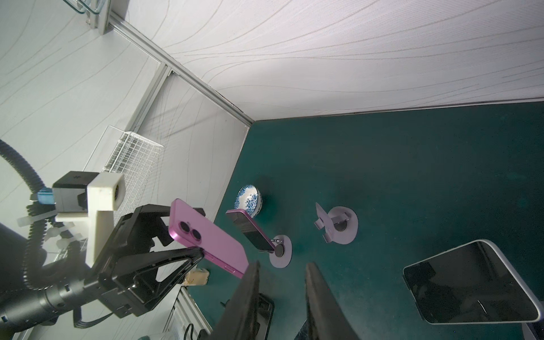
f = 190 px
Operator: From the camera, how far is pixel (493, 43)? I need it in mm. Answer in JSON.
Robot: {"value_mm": 312}
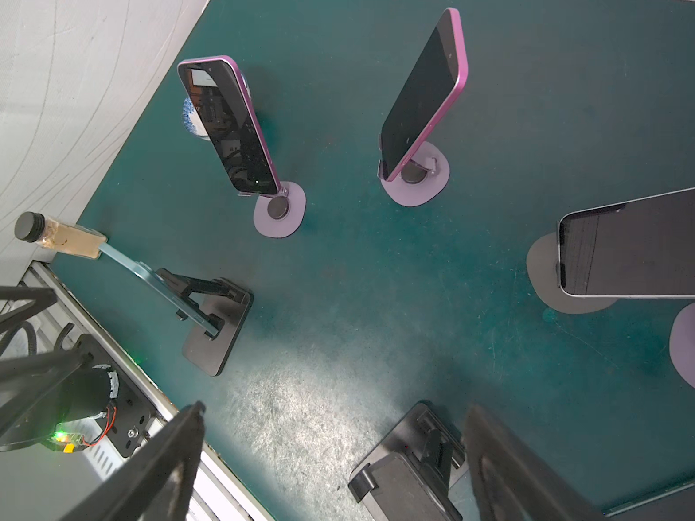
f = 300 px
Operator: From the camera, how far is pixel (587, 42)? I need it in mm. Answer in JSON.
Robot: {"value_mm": 388}
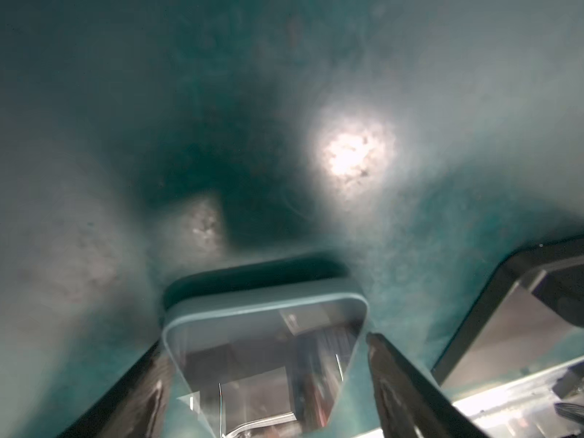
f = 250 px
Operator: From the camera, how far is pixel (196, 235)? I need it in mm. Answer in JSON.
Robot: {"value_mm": 68}
